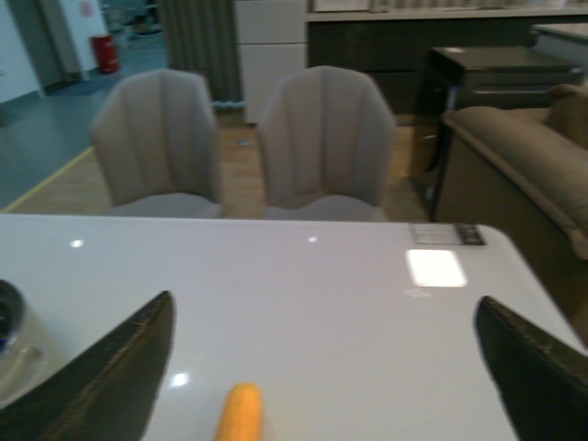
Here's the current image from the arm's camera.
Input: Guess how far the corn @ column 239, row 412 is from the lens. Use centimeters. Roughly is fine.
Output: 37 cm
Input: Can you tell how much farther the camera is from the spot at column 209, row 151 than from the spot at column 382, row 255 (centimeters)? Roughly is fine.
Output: 46 cm
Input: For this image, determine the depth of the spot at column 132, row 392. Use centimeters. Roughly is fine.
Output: 8 cm
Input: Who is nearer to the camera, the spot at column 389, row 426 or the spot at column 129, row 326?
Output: The spot at column 129, row 326
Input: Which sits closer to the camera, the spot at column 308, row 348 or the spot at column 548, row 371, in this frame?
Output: The spot at column 548, row 371
